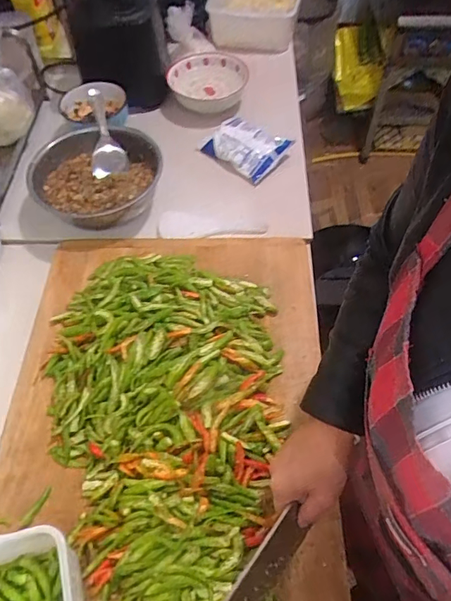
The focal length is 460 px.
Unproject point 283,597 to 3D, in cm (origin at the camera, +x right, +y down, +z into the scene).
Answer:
(6.6, 34.0, 52.0)

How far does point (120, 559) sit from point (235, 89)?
0.94 metres

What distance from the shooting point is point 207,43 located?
104.7 centimetres

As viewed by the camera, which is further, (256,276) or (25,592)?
(256,276)

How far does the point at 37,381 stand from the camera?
0.67m

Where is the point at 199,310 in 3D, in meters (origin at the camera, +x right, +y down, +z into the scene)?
(-0.039, 0.015, 0.673)

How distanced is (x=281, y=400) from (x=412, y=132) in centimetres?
206.2

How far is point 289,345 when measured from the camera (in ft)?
2.27

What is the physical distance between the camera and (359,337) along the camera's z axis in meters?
0.46

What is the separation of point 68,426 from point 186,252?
336mm

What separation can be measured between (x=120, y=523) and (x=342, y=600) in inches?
10.52

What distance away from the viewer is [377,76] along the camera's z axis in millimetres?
1973

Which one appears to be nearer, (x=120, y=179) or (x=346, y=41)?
(x=120, y=179)

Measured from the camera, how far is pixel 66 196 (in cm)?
85.5

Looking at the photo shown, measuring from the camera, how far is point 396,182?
7.000ft

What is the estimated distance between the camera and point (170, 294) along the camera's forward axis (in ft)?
2.29

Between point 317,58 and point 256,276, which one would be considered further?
point 317,58

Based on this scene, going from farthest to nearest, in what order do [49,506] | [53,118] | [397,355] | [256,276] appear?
[53,118]
[256,276]
[49,506]
[397,355]

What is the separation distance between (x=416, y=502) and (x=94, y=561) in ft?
1.36

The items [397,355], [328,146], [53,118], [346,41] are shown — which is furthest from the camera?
[328,146]

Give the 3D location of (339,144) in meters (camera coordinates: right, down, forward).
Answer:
(0.564, -0.774, 2.258)

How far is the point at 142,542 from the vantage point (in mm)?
518

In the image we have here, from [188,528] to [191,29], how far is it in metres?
0.99
